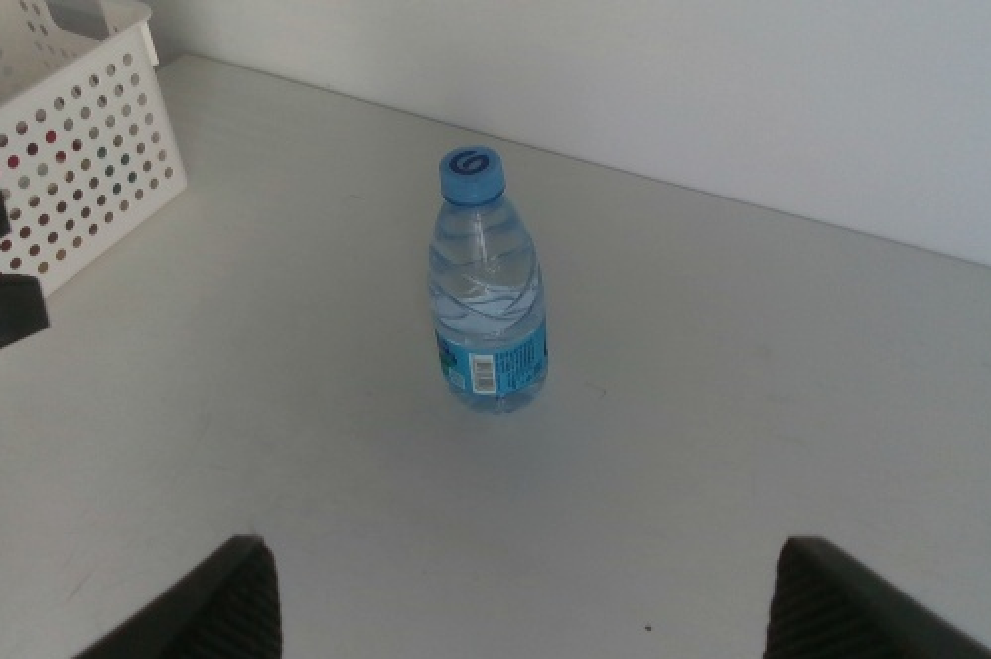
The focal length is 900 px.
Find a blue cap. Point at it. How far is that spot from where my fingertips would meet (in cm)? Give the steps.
Where the fingertips would meet: pixel (526, 595), depth ≈ 11.9 cm
Blue cap: pixel (473, 185), depth ≈ 42.8 cm
Forward = object depth − fingertip depth = 42.8 − 11.9 = 30.9 cm
Right of the fingertips ≈ -0.8 cm
Down from the fingertips ≈ -11.3 cm
Total distance = √(forward² + right² + down²) = √(30.9² + (-0.8)² + (-11.3)²) = 32.9 cm
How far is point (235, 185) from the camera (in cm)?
73.1
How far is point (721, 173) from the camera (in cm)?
66.7
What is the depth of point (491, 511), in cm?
50.2
